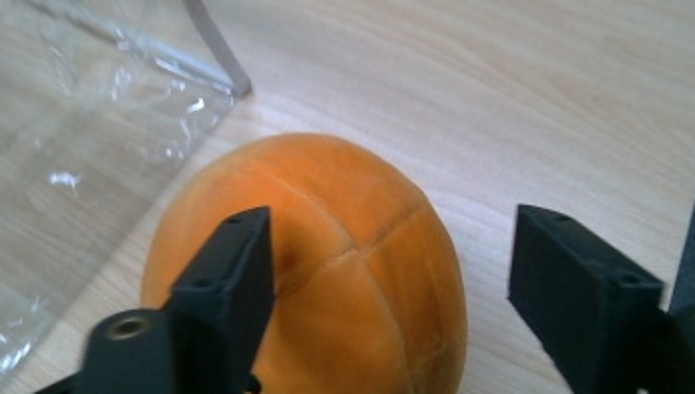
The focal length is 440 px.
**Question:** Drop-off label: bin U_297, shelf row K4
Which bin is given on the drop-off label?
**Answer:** Bin U_297

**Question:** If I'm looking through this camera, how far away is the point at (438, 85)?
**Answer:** Approx. 287 mm.

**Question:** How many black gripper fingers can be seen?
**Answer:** There are two black gripper fingers in view.

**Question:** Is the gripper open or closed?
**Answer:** The gripper is open.

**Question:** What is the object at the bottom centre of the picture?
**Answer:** It is a round, orange, soft-looking plush object with seams.

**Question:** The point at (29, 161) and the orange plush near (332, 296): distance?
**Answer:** Approx. 261 mm.

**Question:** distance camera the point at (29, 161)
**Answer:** Approx. 271 mm.

